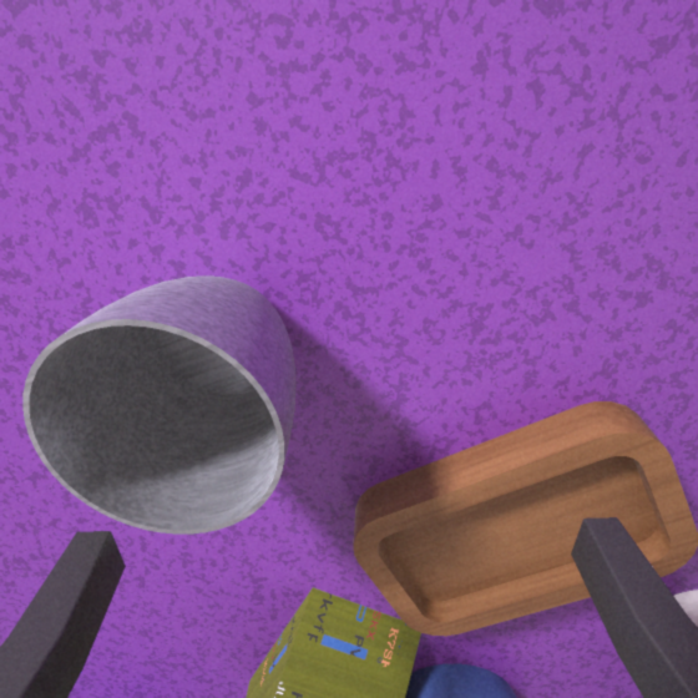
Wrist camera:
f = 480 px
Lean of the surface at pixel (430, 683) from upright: 14 deg
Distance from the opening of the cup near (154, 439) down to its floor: 4.5 cm
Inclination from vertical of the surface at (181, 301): 3 deg
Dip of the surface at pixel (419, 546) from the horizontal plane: 0 deg
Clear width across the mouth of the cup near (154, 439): 4.9 cm
